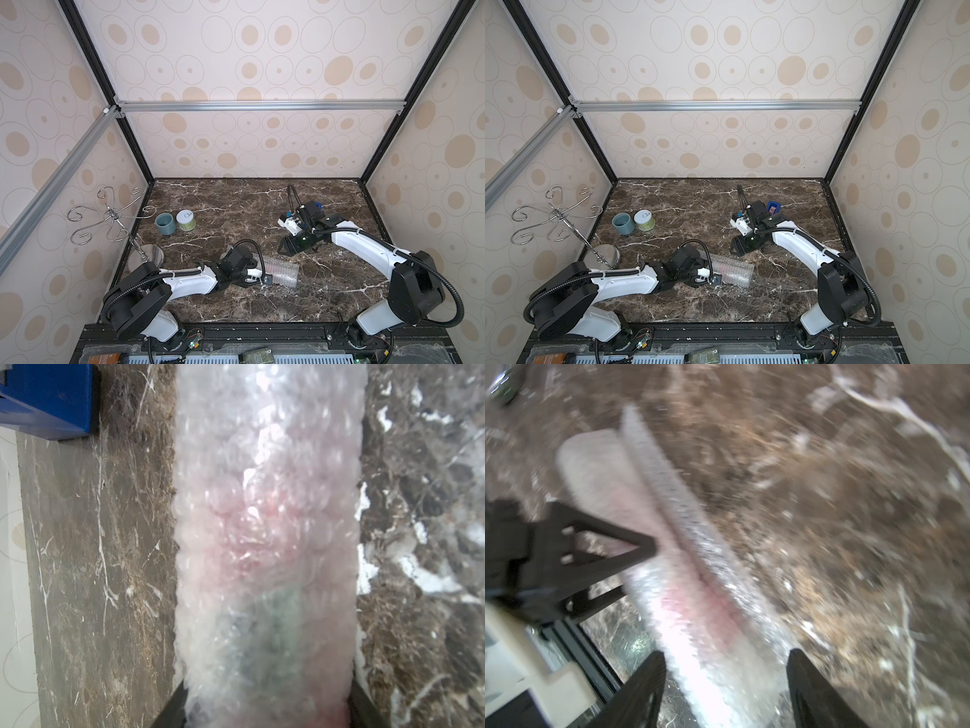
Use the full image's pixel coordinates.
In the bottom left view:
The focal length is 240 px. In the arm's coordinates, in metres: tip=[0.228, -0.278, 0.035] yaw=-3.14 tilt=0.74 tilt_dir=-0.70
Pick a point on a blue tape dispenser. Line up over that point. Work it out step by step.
Blue tape dispenser: at (39, 390)
Spot straight below the gripper: (268, 686)
Offset right in the image ≈ -0.225 m
Offset up in the image ≈ 0.181 m
Image right, in the arm's axes = (cos(yaw), sin(yaw)) = (cos(-3.14), sin(-3.14)) = (-1.000, -0.002)
Image up, in the arm's axes = (-sin(yaw), cos(yaw)) = (0.002, -1.000)
Move = offset right · image right + offset up · image up = -0.225 · (-1.000, -0.002) + 0.181 · (0.002, -1.000) = (0.225, -0.181) m
New position = tip + move = (0.228, -0.278) + (0.225, -0.181) = (0.453, -0.459) m
Length of the move = √(0.225² + (-0.181)²) = 0.289 m
Lined up to begin with (within 0.02 m)? 0.289 ≥ 0.02, so no
